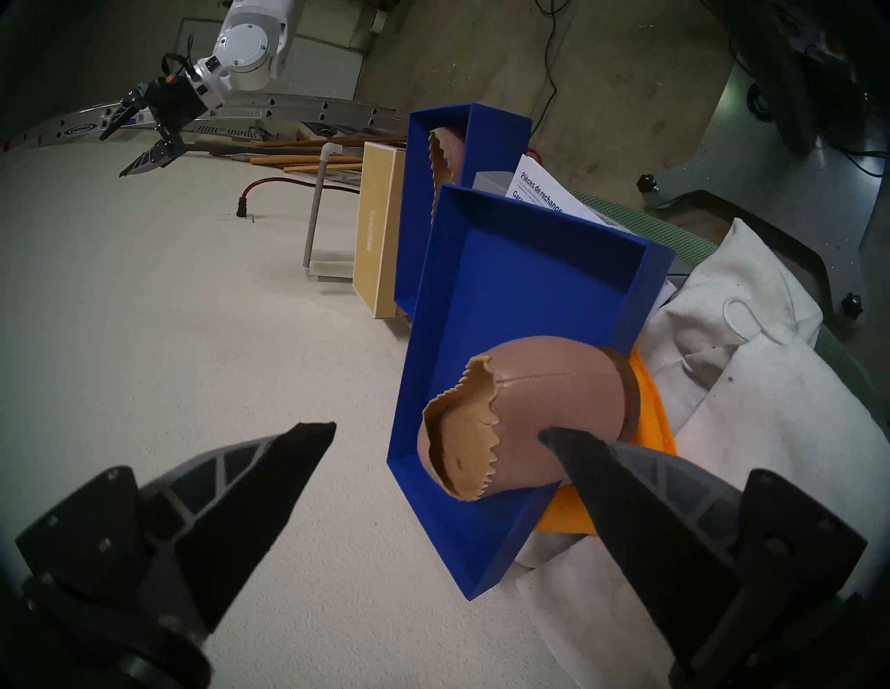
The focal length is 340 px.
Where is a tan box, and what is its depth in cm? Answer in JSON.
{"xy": [384, 161], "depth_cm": 51.0}
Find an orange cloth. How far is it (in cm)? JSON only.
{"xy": [567, 515], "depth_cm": 21.9}
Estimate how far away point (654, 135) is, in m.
1.027
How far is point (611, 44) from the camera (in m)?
1.113
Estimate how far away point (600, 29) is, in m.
1.135
